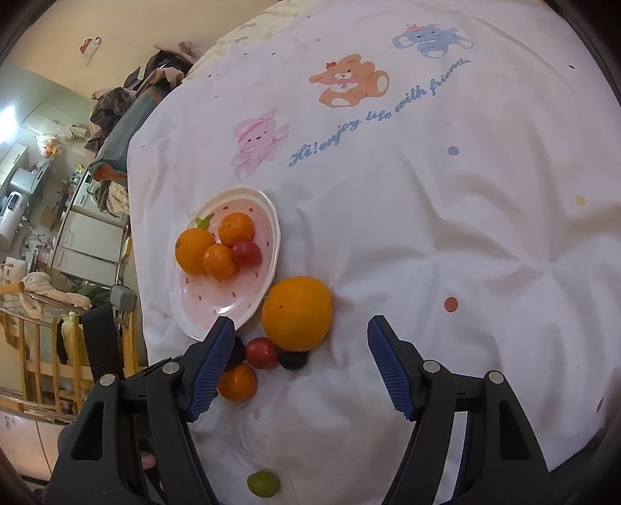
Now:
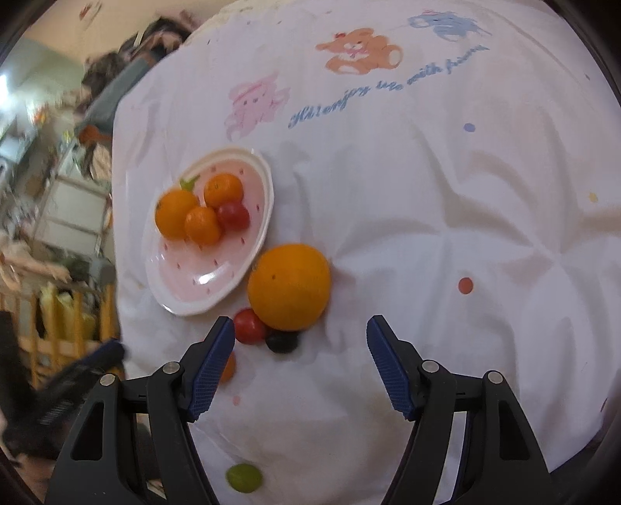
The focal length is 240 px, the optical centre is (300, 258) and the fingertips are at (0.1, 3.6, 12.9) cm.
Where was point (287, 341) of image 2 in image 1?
[298, 362]
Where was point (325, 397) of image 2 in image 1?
[331, 408]
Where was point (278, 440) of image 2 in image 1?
[291, 448]
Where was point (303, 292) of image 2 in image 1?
[307, 317]
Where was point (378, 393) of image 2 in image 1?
[379, 402]
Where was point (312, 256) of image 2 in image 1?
[314, 286]
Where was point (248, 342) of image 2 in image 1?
[265, 365]
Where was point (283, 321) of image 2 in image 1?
[292, 343]
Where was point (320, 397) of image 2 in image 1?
[327, 408]
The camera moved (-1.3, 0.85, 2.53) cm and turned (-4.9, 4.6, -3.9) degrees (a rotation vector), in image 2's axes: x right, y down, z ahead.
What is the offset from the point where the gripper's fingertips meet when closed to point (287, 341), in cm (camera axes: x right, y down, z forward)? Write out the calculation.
In image 1: (298, 362)
Lens distortion: small
Without the rotation = (298, 362) rotated by (4.9, -4.6, 3.9) degrees = (273, 338)
Parallax in x = 273 - 287 = -14 px
Pixels from centre = 273 - 300 = -27 px
Depth = (focal length * move right - pixels from centre * move ahead) / parallax = (240 * (-1.3) - (-27) * 2.53) / (-14) = (-312 - (-68.31)) / (-14) = -243.69 / (-14) = 17.4 cm
Right of the camera ≈ -1.0 cm
Down from the camera ≈ 6.3 cm
Offset = (right, down, depth) - fingertips = (-1.0, 6.3, 17.4) - (0.1, 3.6, 12.9) = (-1.1, 2.7, 4.5) cm
Between the fingers? no
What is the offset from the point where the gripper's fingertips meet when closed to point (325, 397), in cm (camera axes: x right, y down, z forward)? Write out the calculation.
In image 1: (331, 408)
Lens distortion: large, but it mostly cancels out here
Without the rotation = (331, 408) rotated by (4.9, -4.6, 3.9) degrees = (302, 381)
Parallax in x = 302 - 325 = -23 px
Pixels from centre = 302 - 300 = 2 px
Depth = (focal length * move right - pixels from centre * move ahead) / parallax = (240 * (-1.3) - 2 * 2.53) / (-23) = (-312 - 5.06) / (-23) = -317.06 / (-23) = 13.8 cm
Right of the camera ≈ 1.6 cm
Down from the camera ≈ 9.2 cm
Offset = (right, down, depth) - fingertips = (1.6, 9.2, 13.8) - (0.1, 3.6, 12.9) = (1.5, 5.6, 0.9) cm
Between the fingers? no
